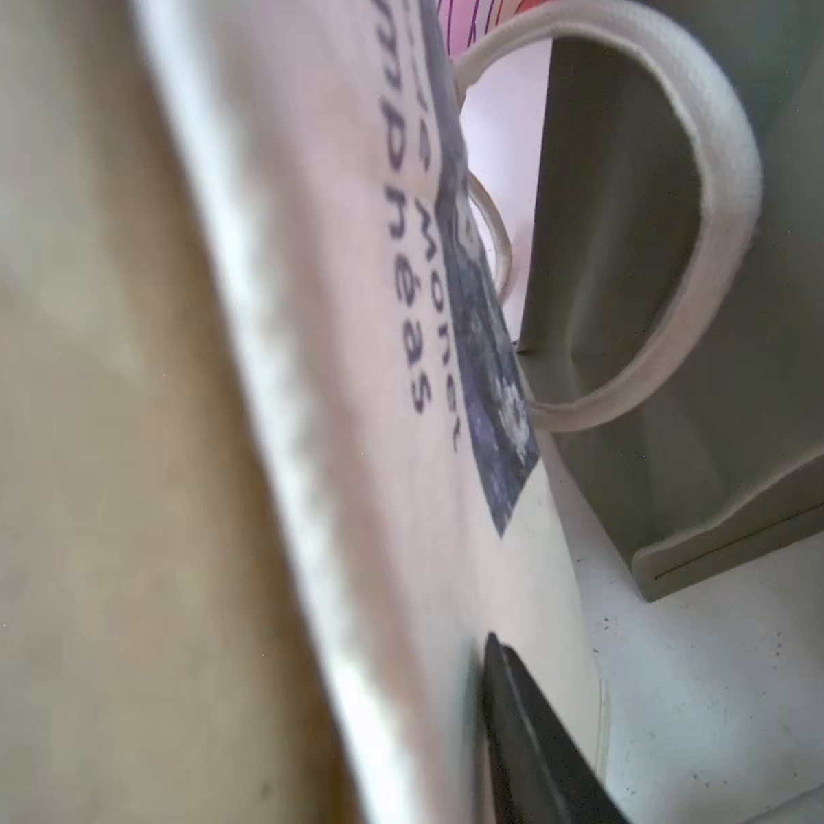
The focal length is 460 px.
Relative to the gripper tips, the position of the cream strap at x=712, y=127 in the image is higher.
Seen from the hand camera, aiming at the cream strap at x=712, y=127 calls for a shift up.
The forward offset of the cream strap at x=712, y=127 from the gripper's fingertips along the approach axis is 3.4 inches.
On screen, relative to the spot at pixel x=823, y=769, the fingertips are higher.
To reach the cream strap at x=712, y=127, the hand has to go right.
